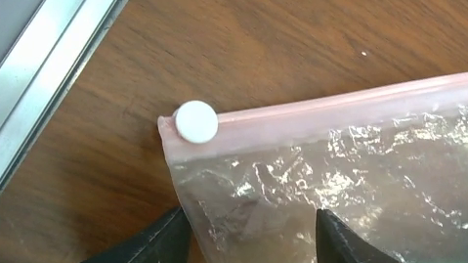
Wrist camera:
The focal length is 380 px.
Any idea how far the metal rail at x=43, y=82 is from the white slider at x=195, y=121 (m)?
Approximately 0.057 metres

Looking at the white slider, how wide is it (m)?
Approximately 0.015 metres

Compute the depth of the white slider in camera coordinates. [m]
Approximately 0.137 metres

